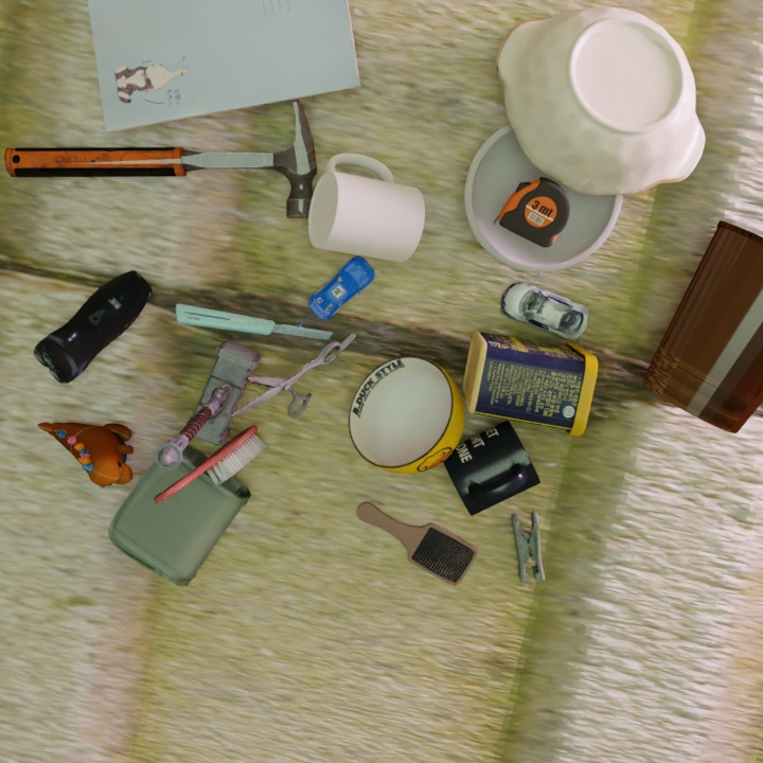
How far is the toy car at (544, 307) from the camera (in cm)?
97.8
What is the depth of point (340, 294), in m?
0.957
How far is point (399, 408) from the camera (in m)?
0.943
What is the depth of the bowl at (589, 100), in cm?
89.5
